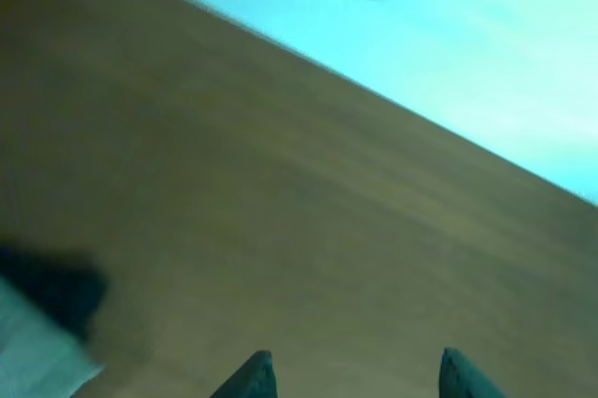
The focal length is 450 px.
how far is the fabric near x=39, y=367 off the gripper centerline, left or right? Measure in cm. Left 23.0 centimeters.
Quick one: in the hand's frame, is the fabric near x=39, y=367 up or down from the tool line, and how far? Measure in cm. Down 16.3 centimeters.
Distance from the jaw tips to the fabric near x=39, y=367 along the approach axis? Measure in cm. 16.3 centimeters.
